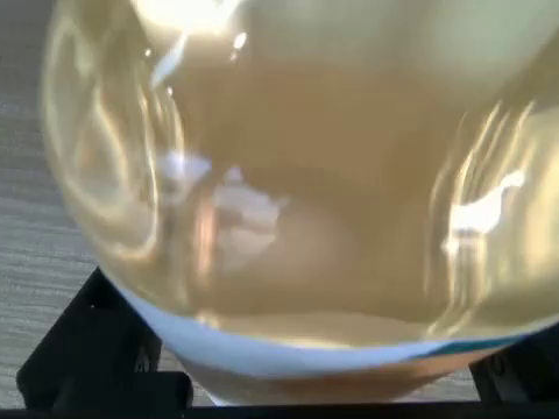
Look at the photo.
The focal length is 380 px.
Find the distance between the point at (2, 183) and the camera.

approximately 7.0 in

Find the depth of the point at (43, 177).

approximately 7.1 in

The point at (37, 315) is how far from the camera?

approximately 6.0 in

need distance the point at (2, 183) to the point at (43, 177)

approximately 0.7 in

